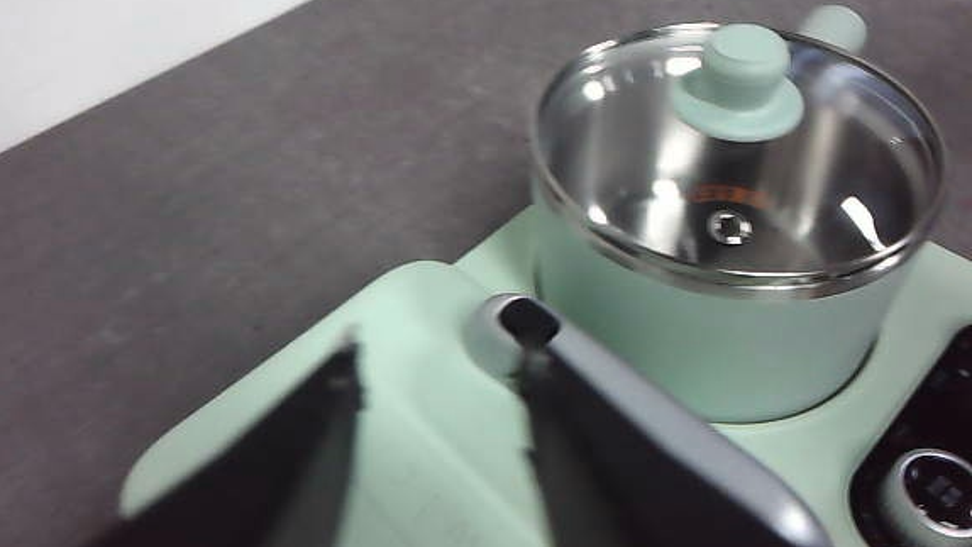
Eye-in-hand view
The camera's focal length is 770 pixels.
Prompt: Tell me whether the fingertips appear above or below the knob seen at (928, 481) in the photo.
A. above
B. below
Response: A. above

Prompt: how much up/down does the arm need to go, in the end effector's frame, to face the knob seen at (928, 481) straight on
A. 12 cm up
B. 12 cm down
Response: B. 12 cm down

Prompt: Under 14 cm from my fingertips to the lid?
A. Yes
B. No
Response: B. No

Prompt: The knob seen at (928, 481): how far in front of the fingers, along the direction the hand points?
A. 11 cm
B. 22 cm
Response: A. 11 cm

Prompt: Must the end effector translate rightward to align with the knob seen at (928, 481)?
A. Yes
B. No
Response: A. Yes

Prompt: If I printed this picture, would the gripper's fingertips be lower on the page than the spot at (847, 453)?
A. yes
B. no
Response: B. no

